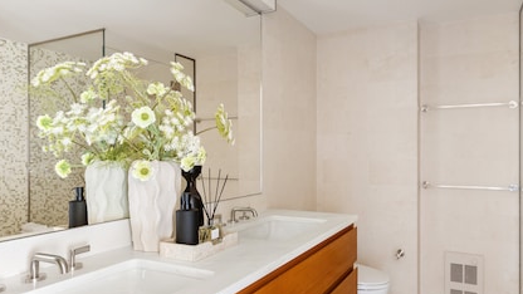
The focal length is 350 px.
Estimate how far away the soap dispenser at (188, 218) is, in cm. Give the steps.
Edges: (188, 191), (188, 245)
True size: about 18.7 cm
Apparent size = 245 - 191 = 54 px
Distance = focal length * true size / apparent size = 350 * 18.7 / 54 = 121.2 cm
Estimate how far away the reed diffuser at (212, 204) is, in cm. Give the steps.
Edges: (210, 168), (203, 240)
True size: about 38.1 cm
Apparent size = sqrt((210 - 203)^2 + (240 - 168)^2) = 72 px
Distance = focal length * true size / apparent size = 350 * 38.1 / 72 = 185.2 cm
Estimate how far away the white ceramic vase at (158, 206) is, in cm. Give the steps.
Edges: (155, 161), (155, 252)
True size: about 32.8 cm
Apparent size = 252 - 161 = 91 px
Distance = focal length * true size / apparent size = 350 * 32.8 / 91 = 126.2 cm
